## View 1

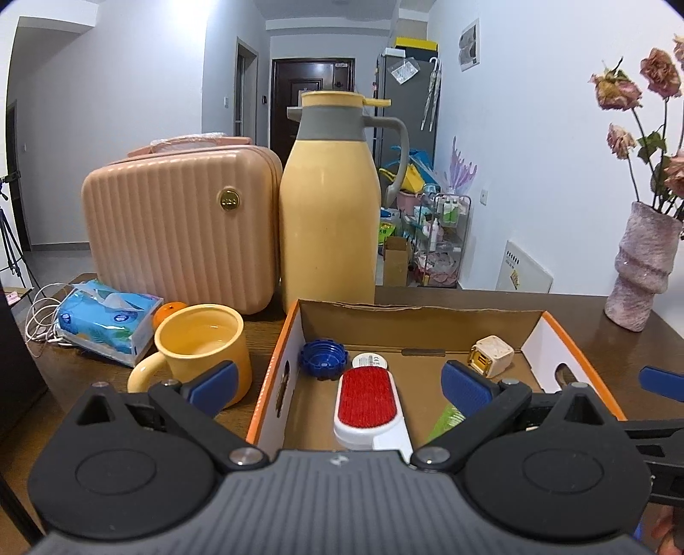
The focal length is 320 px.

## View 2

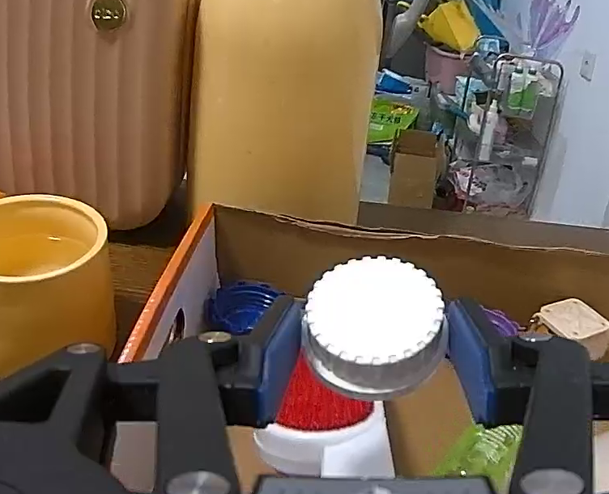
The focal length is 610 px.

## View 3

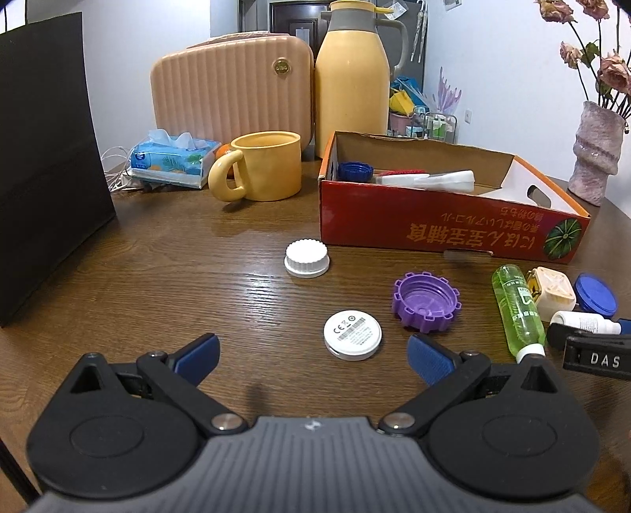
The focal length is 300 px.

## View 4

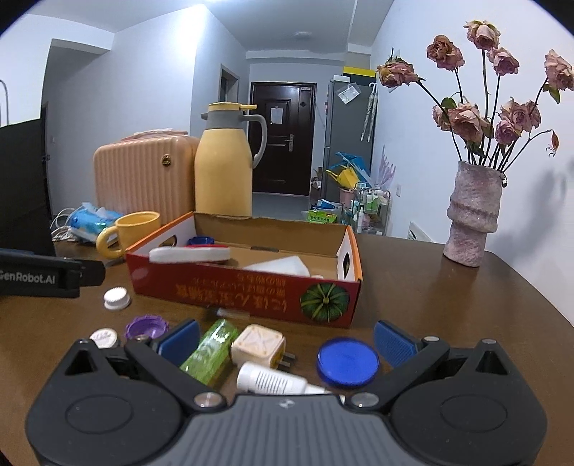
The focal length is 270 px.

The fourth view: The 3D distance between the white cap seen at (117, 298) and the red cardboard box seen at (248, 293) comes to 19.5 centimetres.
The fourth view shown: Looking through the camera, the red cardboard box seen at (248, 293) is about 32.7 centimetres away.
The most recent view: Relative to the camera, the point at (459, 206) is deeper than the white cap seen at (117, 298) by 19.4 centimetres.
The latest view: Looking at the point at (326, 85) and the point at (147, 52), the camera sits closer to the point at (147, 52).
